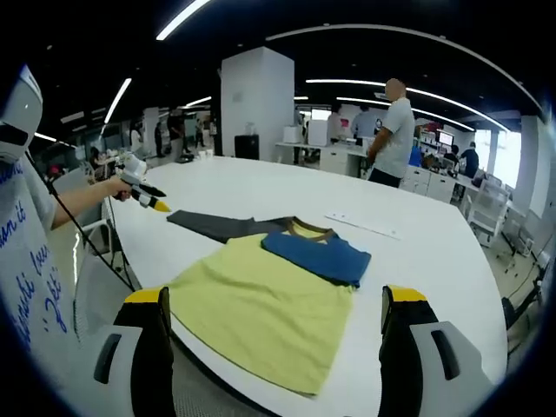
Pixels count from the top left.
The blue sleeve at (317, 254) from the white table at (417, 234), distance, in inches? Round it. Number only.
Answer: 16
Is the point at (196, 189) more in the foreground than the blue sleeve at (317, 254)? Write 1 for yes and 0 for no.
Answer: 0
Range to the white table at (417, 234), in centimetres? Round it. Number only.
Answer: 51
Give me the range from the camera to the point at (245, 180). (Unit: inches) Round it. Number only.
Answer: 40
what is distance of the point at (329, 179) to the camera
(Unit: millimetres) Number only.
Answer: 1044
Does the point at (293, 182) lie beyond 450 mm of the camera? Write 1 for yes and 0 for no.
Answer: 1
